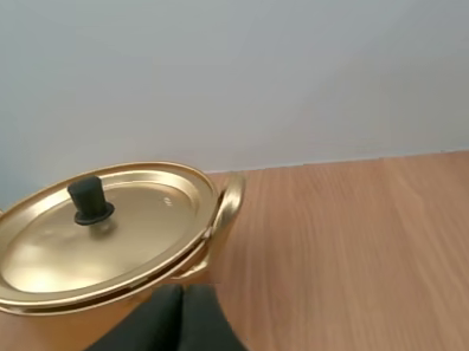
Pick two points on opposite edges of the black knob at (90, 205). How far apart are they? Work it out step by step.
True span ≈ 3.1 cm
Opposite edges: (79, 179), (98, 222)
Span in pixels = √((98 - 79)² + (222 - 179)²) = 47 px
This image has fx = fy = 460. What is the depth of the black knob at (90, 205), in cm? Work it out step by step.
Depth = focal length × true span / span in pixels = 460 × 3.1 / 47 = 30.3 cm
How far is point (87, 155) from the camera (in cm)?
52.5
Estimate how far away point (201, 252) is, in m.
0.281
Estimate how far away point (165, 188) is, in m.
0.344
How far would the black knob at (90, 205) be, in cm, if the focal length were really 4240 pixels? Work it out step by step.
Depth = focal length × true span / span in pixels = 4240 × 3.1 / 47 = 279.7 cm
